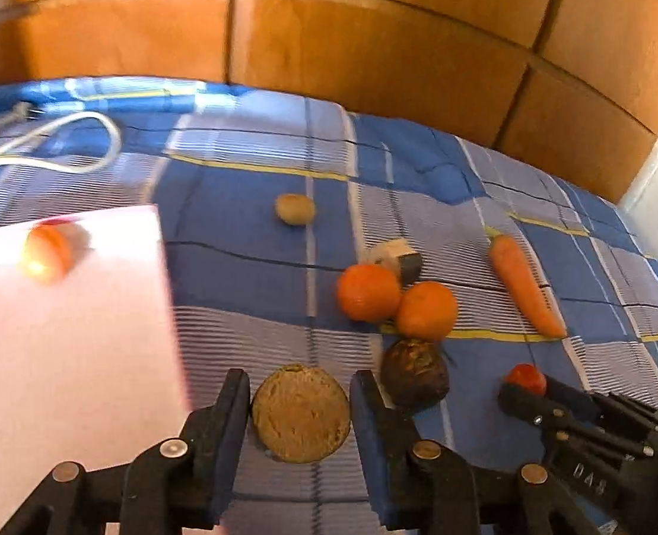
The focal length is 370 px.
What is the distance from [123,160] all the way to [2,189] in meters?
0.131

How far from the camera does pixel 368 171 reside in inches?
13.62

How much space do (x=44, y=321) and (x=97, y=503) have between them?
0.167m

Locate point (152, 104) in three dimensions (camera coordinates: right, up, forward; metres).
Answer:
(-0.212, 0.203, 0.377)

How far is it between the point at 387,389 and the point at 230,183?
0.211 m

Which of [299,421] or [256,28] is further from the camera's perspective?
[256,28]

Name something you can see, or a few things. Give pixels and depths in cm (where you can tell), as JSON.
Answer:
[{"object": "pink board", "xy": [28, 374], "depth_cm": 14.5}, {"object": "tomato", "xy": [47, 253], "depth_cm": 17.4}, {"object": "round brown rough fruit", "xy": [301, 414], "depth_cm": 10.6}, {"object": "white cord", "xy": [64, 149]}]

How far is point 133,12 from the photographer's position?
0.308 m

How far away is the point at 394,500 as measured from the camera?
2.59 inches

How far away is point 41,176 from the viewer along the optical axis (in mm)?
257

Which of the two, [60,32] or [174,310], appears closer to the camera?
[174,310]

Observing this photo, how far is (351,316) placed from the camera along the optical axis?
0.729 feet

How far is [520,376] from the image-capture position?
20.9 cm

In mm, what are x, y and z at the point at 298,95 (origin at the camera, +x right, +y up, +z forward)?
(-36, 219, 429)

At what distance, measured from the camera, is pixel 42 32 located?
11.12 inches

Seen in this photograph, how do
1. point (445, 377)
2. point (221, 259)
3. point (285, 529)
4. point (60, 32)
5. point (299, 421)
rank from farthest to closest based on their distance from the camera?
point (60, 32)
point (221, 259)
point (445, 377)
point (285, 529)
point (299, 421)

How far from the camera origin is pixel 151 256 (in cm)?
22.1

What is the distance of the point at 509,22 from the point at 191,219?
46.1cm
